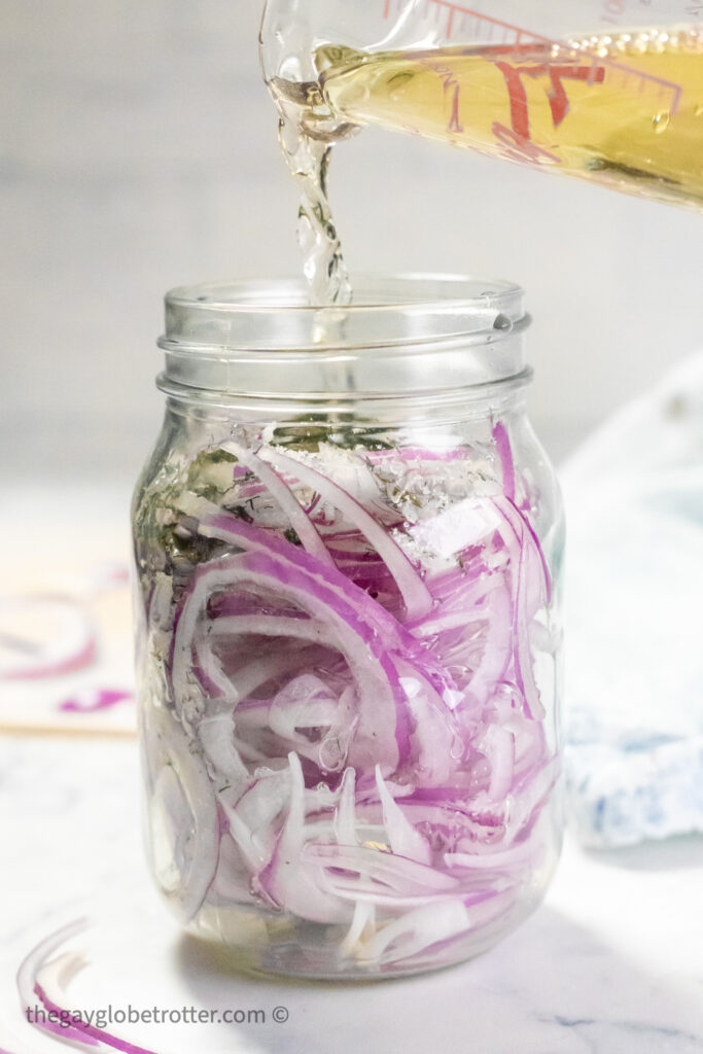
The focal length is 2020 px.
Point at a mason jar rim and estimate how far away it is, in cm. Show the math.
Pixel: (345, 338)
Edge pixels: (159, 341), (528, 324)
Apparent span = √((528 − 159)² + (341 − 324)²) = 369 px
Real span ≈ 6.9 cm
Depth = focal length × real span ÷ apparent span = 2020 × 6.9 ÷ 369 = 37.8 cm
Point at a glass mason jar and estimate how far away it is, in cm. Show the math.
Pixel: (350, 624)
Edge pixels: (355, 287), (355, 977)
Apparent span = 977 − 287 = 690 px
Real span ≈ 12.7 cm
Depth = focal length × real span ÷ apparent span = 2020 × 12.7 ÷ 690 = 37.2 cm
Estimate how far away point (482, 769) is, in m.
0.374
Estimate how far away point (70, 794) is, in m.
0.468
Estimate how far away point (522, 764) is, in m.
0.383
